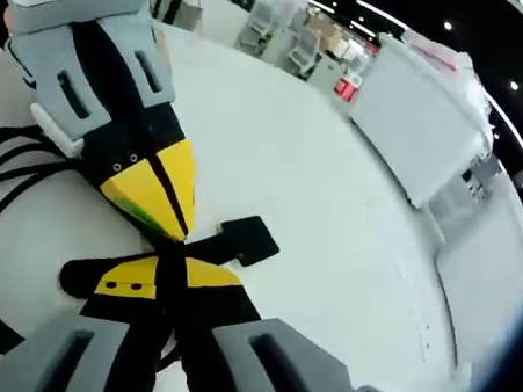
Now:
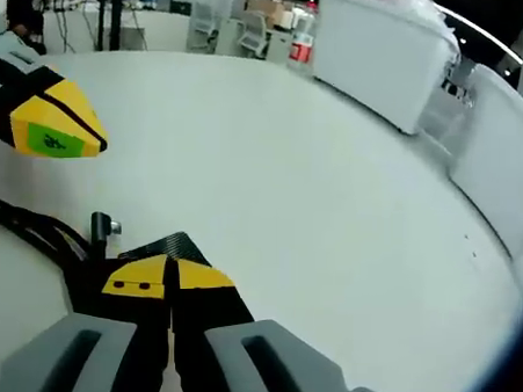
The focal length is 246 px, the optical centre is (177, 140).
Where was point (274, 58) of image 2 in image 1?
[317, 83]
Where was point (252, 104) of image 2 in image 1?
[286, 127]
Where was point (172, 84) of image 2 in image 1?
[217, 79]
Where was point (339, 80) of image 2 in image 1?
[372, 130]
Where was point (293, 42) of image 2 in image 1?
[342, 77]
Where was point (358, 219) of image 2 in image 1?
[343, 277]
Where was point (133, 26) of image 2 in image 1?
[195, 4]
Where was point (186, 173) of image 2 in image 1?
[206, 179]
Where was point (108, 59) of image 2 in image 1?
[162, 32]
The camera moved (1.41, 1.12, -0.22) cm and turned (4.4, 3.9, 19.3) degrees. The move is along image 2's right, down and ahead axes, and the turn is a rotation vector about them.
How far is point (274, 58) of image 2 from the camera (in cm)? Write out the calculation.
In image 1: (317, 83)
Lens distortion: too large to triangulate
Depth ≈ 270.1 cm
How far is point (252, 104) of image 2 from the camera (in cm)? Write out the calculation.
In image 1: (286, 127)
Lens distortion: too large to triangulate
Depth ≈ 33.1 cm
